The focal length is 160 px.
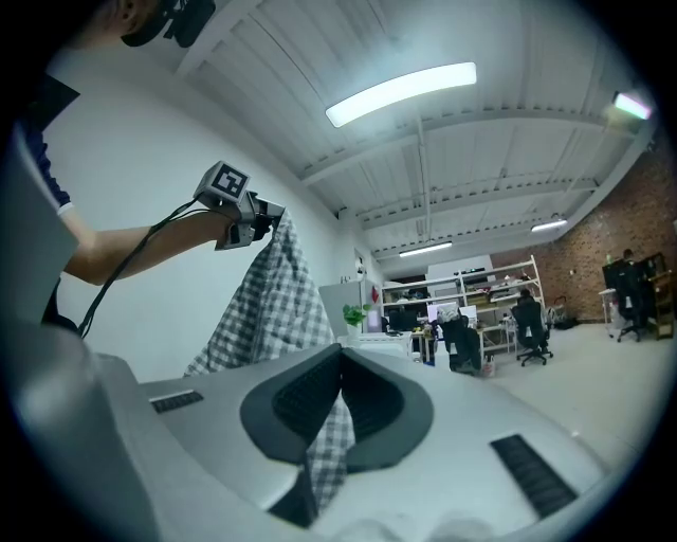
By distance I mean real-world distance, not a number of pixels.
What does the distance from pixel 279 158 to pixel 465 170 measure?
2485 millimetres

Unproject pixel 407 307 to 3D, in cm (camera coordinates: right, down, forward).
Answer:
(176.0, 100.1, 392.2)

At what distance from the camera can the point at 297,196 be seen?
1.704 meters

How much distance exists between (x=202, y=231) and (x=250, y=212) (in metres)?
0.092

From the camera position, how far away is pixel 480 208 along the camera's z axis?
7.717 feet

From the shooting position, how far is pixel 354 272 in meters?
2.196

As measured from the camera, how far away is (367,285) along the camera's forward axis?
1.552 metres

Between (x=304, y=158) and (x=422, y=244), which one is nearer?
(x=304, y=158)

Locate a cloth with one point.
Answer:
(329, 450)

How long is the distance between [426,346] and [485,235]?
3078 millimetres

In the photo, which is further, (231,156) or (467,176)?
(467,176)

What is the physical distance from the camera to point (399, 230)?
331.9 centimetres

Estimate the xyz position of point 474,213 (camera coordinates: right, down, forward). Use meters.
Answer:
(2.673, -1.120, 2.526)

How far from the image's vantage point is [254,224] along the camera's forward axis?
12.25 inches

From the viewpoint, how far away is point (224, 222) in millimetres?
245

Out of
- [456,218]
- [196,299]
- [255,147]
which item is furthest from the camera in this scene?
[456,218]

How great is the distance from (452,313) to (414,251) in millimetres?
1836

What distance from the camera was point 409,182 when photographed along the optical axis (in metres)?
2.023
